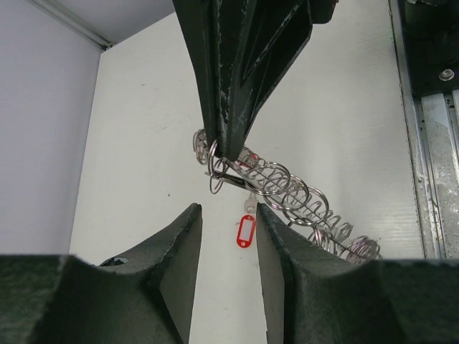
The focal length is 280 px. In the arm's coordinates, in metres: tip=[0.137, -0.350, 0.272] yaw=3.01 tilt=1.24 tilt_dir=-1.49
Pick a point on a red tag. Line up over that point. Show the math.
Red tag: at (246, 232)
Going straight down, the gripper lands at: (337, 241)
Gap right in the image ≈ -0.128 m
Gap up in the image ≈ 0.017 m
Image right, in the arm's axes = (cos(yaw), sin(yaw)) = (cos(3.01), sin(3.01)) = (-0.991, 0.131)
Image up, in the arm's axes = (-sin(yaw), cos(yaw)) = (-0.131, -0.991)
Move = gap right · image right + gap up · image up = -0.128 · (-0.991, 0.131) + 0.017 · (-0.131, -0.991) = (0.125, -0.034) m
Goal = tip + move = (0.137, -0.350) + (0.125, -0.034) = (0.262, -0.384) m
Length of the move = √(0.125² + (-0.034)²) = 0.130 m
Already lined up (within 0.02 m)? 0.130 ≥ 0.02, so no
